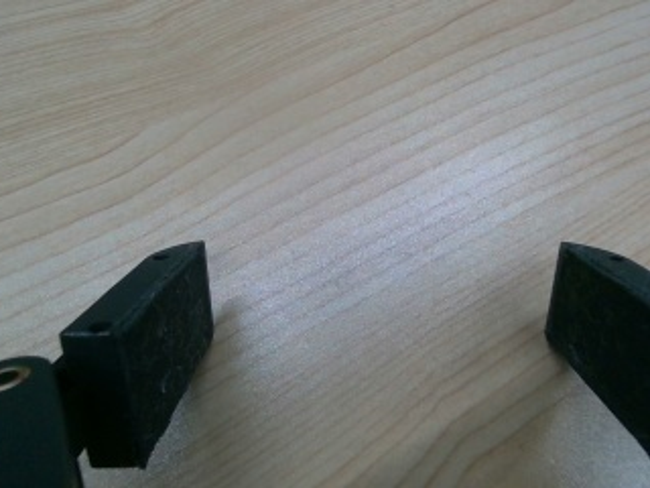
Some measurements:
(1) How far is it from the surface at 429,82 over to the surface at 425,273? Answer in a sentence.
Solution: The distance separating the surface at 429,82 and the surface at 425,273 is roughly 0.068m.
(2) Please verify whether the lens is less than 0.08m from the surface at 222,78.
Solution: no
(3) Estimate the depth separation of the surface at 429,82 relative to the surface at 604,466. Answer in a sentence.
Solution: The depth of the surface at 429,82 exceeds that of the surface at 604,466 by 0.053m.
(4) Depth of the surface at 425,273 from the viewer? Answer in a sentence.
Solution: The scene depth at the surface at 425,273 is 0.110m.
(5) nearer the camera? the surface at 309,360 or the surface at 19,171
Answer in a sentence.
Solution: Between the surface at 309,360 and the surface at 19,171, the one that comes first in depth is the surface at 309,360.
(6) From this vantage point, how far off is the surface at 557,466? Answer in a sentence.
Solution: From the lens, the surface at 557,466 is about 0.089m away.
